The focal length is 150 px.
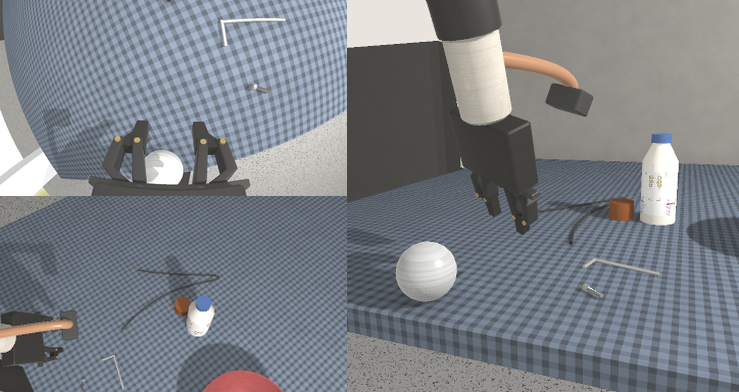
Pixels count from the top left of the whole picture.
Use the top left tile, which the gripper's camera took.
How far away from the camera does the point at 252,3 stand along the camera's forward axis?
134 millimetres

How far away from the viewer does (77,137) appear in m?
0.26

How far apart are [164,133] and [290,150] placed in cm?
120.7

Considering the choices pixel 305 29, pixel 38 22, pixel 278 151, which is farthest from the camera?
pixel 278 151

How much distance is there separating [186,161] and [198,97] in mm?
99

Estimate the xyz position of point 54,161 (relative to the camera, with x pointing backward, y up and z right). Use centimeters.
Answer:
(-31.9, -18.0, -33.9)

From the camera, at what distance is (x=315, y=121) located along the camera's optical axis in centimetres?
15.3

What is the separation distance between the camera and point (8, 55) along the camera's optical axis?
10.24 inches

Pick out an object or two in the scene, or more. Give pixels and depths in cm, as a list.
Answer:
- ball (163, 167): 16.8 cm
- hex key (244, 20): 14.1 cm
- bolt (260, 88): 15.7 cm

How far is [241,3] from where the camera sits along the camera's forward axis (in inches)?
5.42

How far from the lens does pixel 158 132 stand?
20.8cm

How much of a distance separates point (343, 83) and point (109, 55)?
347mm

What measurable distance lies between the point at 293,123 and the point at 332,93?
3.16 inches

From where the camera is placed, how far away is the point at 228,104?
176 mm

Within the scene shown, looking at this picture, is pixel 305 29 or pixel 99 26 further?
pixel 99 26

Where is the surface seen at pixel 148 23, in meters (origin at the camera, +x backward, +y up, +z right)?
(-0.167, 0.089, -0.031)

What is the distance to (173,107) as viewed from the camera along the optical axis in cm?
19.1

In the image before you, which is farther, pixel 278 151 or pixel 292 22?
pixel 278 151
